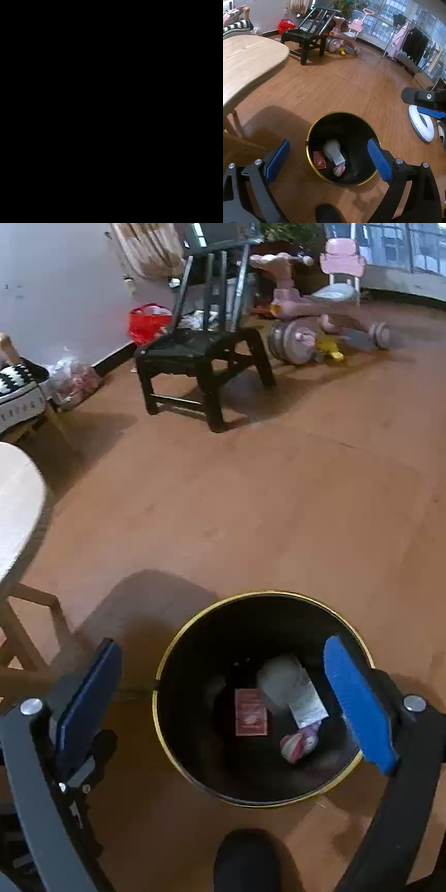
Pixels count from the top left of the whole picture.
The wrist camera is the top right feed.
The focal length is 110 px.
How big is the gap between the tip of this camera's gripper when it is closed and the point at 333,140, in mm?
376

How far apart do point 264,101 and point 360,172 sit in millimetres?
670

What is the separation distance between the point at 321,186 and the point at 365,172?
0.230 meters

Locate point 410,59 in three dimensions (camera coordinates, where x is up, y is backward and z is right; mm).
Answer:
(1103, -1615, 1649)

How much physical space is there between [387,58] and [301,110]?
2738 millimetres

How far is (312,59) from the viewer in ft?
3.352

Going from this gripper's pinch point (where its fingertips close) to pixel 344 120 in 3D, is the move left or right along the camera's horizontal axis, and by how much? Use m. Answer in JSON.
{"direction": "right", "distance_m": 0.045}

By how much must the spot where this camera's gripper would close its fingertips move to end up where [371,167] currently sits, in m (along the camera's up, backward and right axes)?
(-0.154, -0.177, 0.139)

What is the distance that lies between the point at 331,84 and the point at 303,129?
0.453 meters

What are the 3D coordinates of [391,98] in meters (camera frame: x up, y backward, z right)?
(0.147, -1.031, 0.624)

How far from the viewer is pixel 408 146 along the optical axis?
0.700m

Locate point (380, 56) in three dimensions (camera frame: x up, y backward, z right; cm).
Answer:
(128.0, -207.5, 111.3)

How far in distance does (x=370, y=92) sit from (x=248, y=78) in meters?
0.968

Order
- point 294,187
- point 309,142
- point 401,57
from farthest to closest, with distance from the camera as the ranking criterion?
point 401,57
point 294,187
point 309,142

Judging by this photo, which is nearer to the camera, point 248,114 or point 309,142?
point 309,142

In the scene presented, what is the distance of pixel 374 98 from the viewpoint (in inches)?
35.93

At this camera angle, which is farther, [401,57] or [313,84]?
[401,57]

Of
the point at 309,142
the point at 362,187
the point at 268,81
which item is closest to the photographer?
the point at 309,142

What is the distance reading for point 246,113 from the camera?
1.572ft

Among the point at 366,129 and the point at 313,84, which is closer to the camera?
the point at 366,129

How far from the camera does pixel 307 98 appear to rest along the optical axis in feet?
2.256

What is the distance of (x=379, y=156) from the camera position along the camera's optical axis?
82 mm

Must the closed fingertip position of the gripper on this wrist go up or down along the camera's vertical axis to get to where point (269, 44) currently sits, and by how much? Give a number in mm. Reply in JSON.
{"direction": "up", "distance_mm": 189}

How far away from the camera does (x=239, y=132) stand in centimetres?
40.0

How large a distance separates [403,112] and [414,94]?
1.080 m

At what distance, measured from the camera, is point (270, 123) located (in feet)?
1.662

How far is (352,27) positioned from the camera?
4.022 ft
